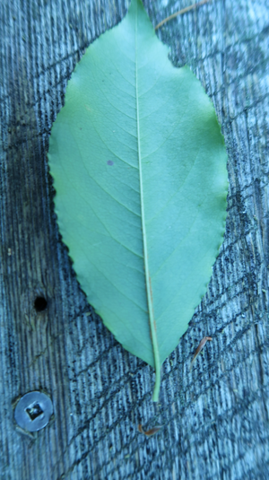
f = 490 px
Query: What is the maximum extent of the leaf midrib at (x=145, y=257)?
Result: Roughly 7.4 cm.
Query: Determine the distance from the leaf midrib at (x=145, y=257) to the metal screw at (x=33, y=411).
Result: That's roughly 3.8 cm.
